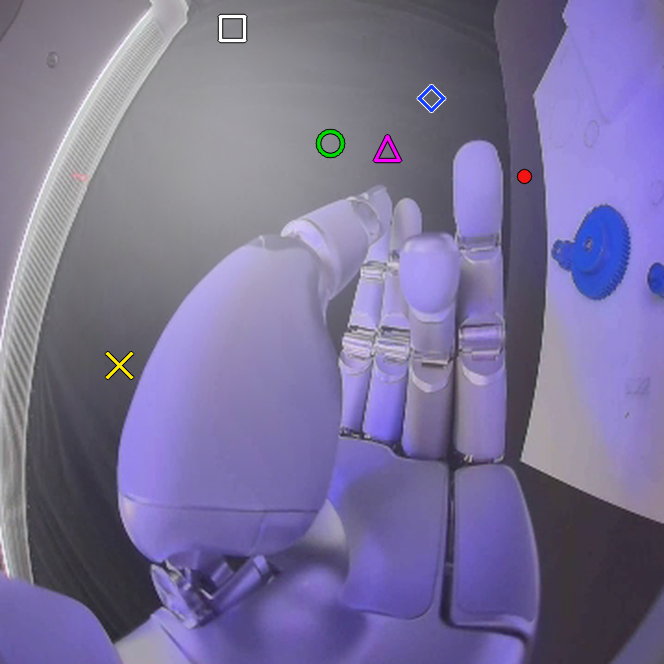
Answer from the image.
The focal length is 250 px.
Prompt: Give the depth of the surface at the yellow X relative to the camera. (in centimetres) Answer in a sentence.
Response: It's about 66.3 cm away.

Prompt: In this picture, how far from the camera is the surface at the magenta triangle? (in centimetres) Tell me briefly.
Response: Approximately 58.4 cm.

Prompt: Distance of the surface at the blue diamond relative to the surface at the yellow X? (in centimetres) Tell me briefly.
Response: Around 120.5 cm, point to point.

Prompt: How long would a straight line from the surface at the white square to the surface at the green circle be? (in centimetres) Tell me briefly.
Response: ~85.7 cm

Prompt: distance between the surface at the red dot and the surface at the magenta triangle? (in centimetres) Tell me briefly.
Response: Around 39.9 cm, point to point.

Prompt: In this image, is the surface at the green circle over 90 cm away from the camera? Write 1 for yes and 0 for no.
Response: 0

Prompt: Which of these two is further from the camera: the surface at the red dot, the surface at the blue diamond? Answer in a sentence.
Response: It would be the surface at the blue diamond.

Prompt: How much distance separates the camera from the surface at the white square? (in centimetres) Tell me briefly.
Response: 76.1 cm.

